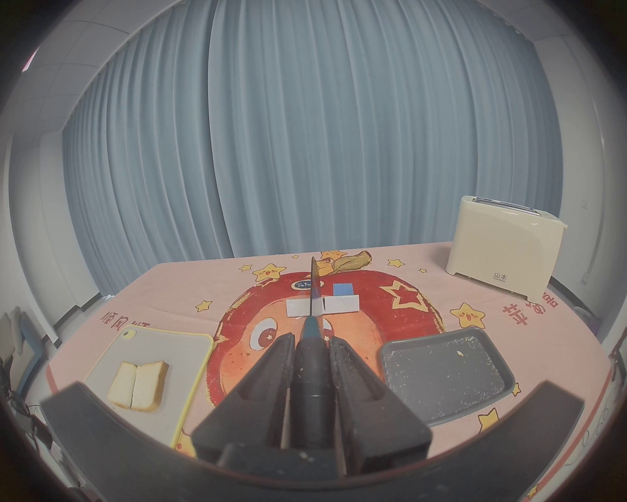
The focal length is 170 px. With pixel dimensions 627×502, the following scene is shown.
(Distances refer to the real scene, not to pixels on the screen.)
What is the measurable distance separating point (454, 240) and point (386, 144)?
0.746 meters

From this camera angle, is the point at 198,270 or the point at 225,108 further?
the point at 225,108

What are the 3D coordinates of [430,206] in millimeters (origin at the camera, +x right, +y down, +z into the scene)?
(703, -272, 882)

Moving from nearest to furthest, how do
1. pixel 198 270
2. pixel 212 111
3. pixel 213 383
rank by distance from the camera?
pixel 213 383 → pixel 198 270 → pixel 212 111

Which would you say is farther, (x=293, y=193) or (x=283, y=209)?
(x=283, y=209)

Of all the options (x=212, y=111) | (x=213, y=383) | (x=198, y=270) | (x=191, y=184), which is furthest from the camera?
(x=191, y=184)

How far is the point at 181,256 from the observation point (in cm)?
111.8

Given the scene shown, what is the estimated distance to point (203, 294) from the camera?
1.102 feet

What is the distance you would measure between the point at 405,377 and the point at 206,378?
23.8cm

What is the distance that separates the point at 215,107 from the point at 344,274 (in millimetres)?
1080

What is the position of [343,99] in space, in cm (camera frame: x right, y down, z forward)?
(15.0, -77.7, 68.2)

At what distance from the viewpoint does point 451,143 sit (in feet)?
2.318

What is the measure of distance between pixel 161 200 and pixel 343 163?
50.67 inches

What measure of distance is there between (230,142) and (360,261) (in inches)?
37.05

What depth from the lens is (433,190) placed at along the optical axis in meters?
0.841

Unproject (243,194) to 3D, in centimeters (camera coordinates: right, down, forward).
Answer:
(-40.8, -33.2, 91.4)

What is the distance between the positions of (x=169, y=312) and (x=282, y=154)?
0.854 m

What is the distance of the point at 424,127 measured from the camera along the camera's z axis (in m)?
0.700

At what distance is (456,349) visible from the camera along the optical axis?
0.158 metres

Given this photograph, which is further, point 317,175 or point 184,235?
point 184,235

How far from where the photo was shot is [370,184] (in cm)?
85.7

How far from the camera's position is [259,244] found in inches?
40.18

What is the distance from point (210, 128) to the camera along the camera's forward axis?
27.88 inches
